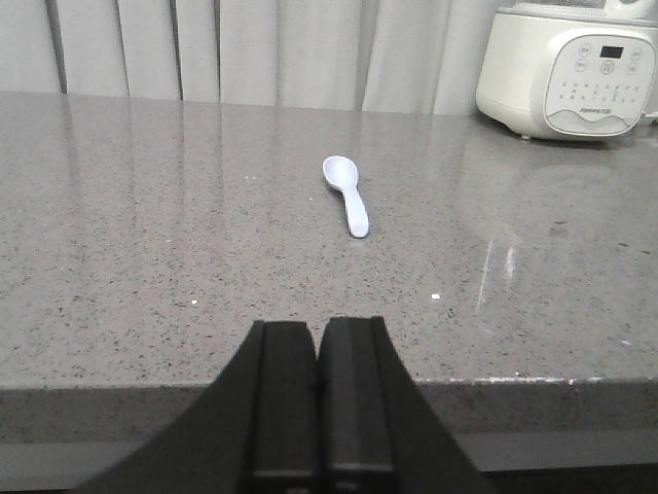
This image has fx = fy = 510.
What is the direct line distance between pixel 260,309 and pixel 154,364?
1) 0.037 m
2) 0.075 m
=> 2
What is the direct line distance between pixel 375,365 and pixel 51,256?
1) 0.337 m
2) 0.501 m
=> 1
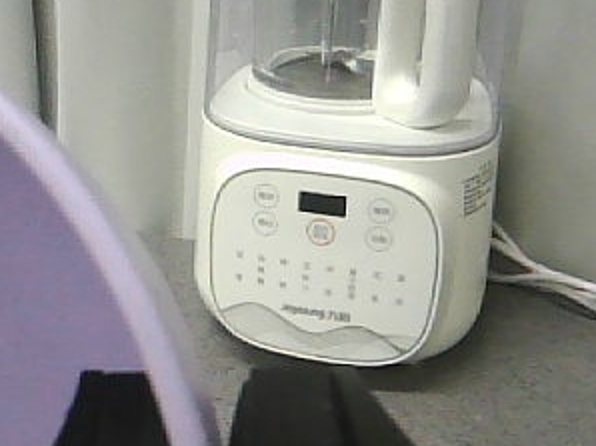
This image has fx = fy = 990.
What is the direct line distance between pixel 213,117 and pixel 483,69?
1) 0.095 m
2) 0.176 m
3) 0.052 m
4) 0.325 m
=> 2
What is the direct line distance between pixel 225,307 and pixel 1,373?
1) 0.528 m
2) 0.799 m
3) 1.210 m
4) 1.832 m
=> 1
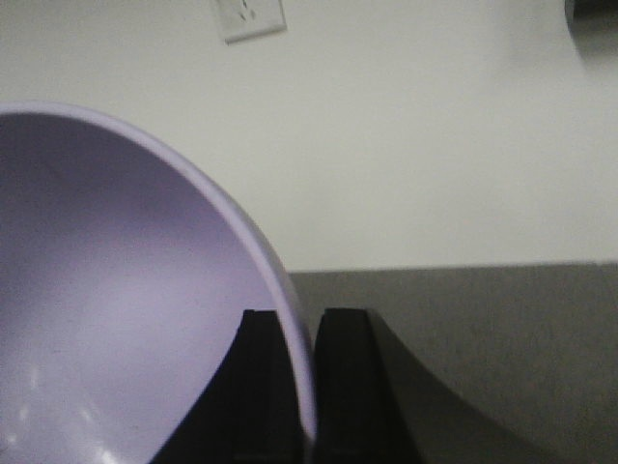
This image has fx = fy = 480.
What is the direct line distance between pixel 568,248 and pixel 537,134?
1) 0.152 m
2) 0.522 m
3) 0.082 m
4) 0.282 m
=> 1
What is the direct line distance between pixel 242,169 and pixel 353,252?
1) 0.145 m
2) 0.103 m
3) 0.203 m
4) 0.286 m
=> 3
